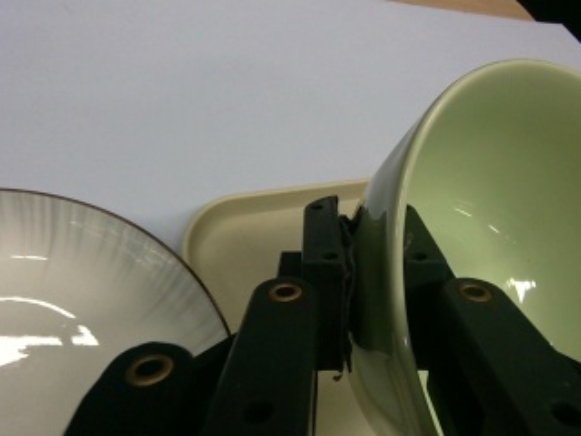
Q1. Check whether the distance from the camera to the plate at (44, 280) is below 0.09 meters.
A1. no

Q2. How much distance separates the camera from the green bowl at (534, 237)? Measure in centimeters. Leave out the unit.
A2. 17.2

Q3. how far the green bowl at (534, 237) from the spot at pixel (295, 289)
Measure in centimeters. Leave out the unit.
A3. 14.6

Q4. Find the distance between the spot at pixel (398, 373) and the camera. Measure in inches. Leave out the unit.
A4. 2.9

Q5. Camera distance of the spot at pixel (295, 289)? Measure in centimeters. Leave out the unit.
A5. 7.6

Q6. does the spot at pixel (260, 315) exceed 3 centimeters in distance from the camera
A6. yes

